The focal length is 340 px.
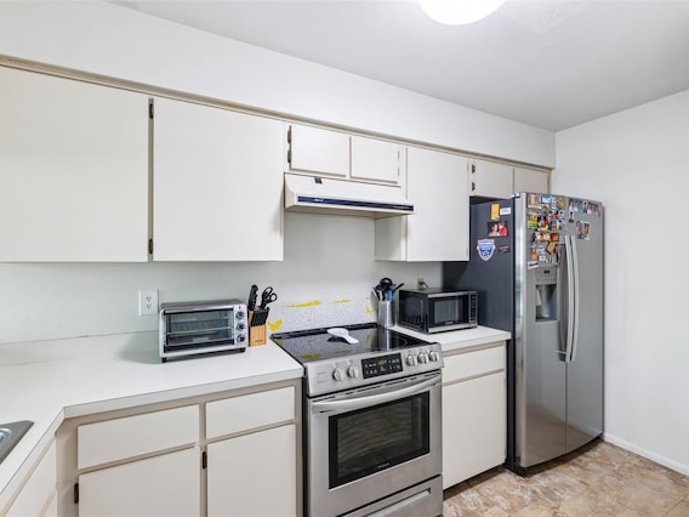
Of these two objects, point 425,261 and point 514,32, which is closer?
point 514,32

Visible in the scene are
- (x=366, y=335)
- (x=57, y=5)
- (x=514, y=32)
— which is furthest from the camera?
(x=366, y=335)

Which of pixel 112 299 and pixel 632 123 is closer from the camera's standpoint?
pixel 112 299

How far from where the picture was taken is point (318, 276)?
2256 mm

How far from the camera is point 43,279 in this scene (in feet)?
5.25

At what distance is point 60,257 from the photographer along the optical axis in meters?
1.41

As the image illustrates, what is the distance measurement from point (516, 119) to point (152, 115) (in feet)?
8.25

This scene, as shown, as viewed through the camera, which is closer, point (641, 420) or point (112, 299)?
point (112, 299)

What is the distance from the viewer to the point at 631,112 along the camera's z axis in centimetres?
247

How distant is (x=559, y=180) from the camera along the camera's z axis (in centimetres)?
294

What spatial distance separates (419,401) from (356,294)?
32.6 inches

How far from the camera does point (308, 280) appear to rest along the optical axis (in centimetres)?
222

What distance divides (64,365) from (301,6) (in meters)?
1.89

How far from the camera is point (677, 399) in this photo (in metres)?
2.22

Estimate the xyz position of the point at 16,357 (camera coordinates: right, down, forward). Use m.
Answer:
(-1.47, 0.44, 1.54)

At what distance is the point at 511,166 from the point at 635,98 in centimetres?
84

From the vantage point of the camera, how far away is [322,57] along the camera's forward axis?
1867 millimetres

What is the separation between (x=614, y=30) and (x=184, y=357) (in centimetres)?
255

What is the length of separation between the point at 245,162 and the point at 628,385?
117 inches

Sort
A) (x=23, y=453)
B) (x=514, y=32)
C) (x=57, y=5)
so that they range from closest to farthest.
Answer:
(x=23, y=453), (x=57, y=5), (x=514, y=32)

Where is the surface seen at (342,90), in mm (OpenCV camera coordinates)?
(-10, -974, 1992)

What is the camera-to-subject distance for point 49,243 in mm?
1398

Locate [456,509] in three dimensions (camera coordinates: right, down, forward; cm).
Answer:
(63, 140, 192)
